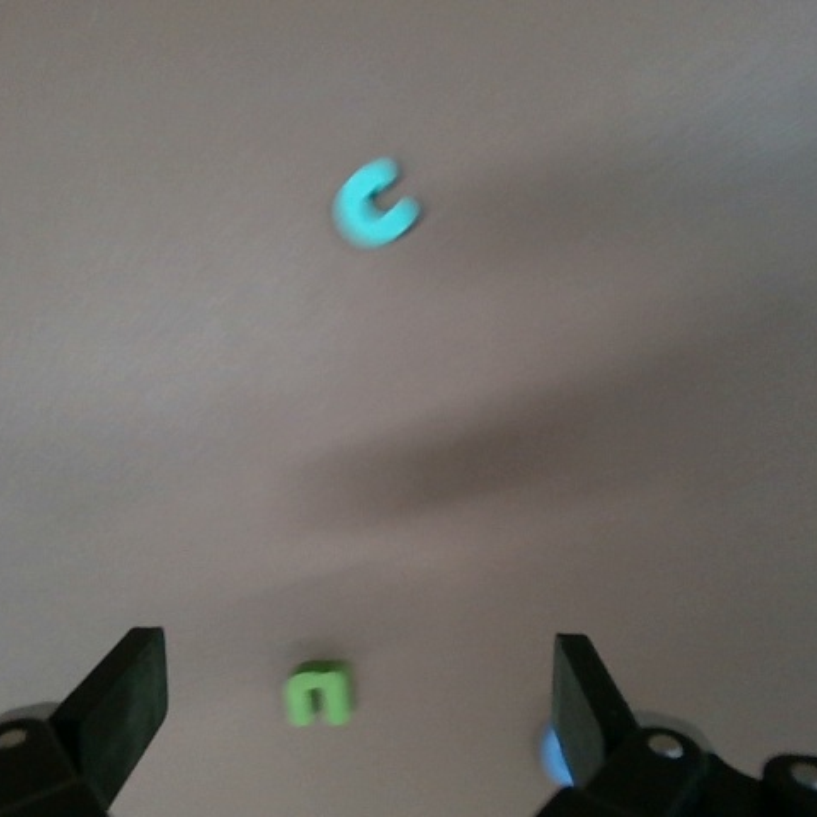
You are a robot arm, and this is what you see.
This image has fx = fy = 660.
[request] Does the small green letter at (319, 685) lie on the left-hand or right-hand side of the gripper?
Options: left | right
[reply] left
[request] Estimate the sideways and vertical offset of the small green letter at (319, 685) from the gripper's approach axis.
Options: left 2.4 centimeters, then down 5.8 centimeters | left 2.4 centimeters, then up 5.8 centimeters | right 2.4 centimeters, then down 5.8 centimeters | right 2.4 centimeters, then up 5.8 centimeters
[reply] left 2.4 centimeters, then down 5.8 centimeters
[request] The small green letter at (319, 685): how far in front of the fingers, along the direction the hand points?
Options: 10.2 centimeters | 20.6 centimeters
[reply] 10.2 centimeters
